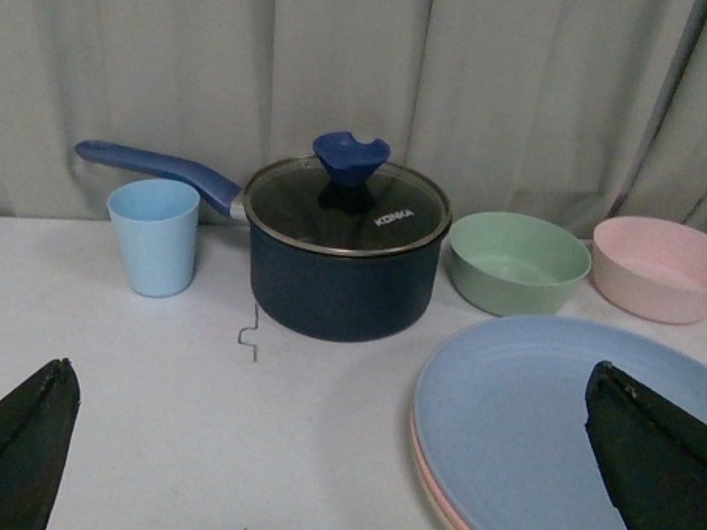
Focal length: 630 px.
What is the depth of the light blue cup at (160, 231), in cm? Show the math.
Physical size ≈ 10.2 cm
Opposite edges: (148, 180), (176, 292)
Size in the image = √((176 - 148)² + (292 - 180)²) = 115 px
Depth = focal length × physical size / size in the image = 630 × 10.2 / 115 = 55.9 cm
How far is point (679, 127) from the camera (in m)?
0.556
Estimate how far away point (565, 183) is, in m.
0.606
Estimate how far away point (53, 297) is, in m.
0.546
